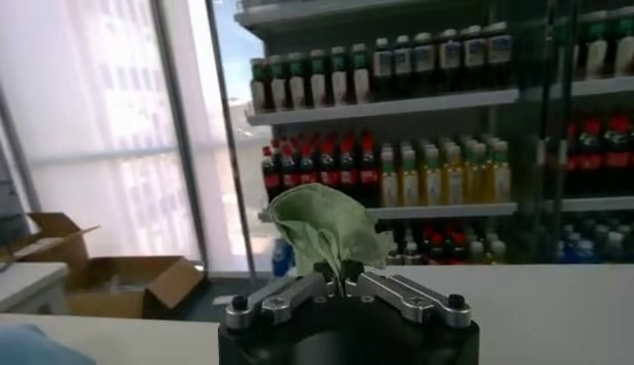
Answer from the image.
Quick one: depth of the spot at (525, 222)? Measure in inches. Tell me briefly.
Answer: The spot at (525, 222) sits 40.8 in from the camera.
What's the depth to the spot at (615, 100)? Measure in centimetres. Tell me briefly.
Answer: Along the camera's viewing axis, the spot at (615, 100) is 122.0 cm out.
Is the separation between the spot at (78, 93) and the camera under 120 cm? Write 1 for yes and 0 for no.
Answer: 0
